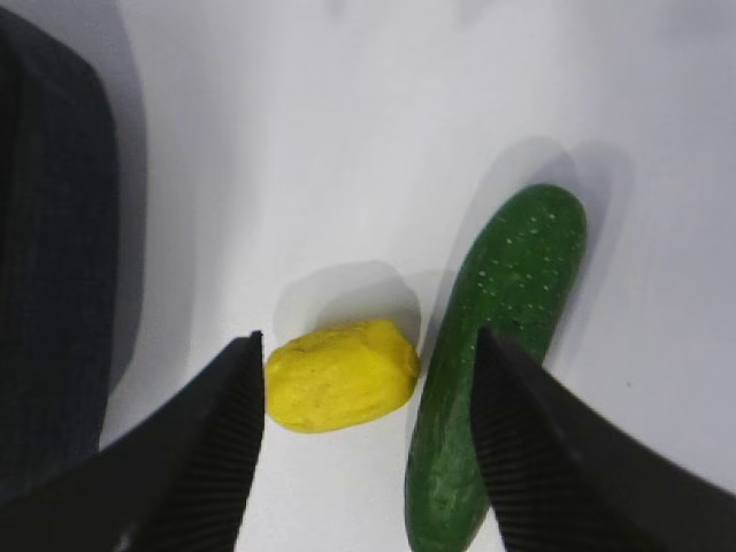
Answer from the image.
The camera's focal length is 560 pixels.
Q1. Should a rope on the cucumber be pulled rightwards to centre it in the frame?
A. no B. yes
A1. A

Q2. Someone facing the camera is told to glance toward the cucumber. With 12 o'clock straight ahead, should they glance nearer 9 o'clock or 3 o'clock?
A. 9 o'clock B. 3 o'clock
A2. A

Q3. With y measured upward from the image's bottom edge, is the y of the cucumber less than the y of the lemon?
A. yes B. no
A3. B

